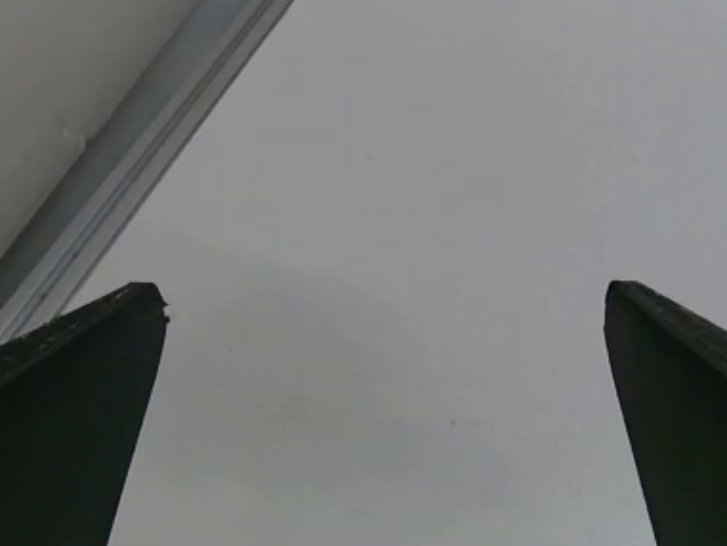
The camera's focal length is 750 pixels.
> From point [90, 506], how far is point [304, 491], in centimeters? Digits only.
21.2
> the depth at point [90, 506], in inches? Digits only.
4.9
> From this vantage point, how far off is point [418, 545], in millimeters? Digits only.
314
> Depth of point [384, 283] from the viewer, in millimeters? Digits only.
383
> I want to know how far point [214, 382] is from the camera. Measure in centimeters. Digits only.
35.7
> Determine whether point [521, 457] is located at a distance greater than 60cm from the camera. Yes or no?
no
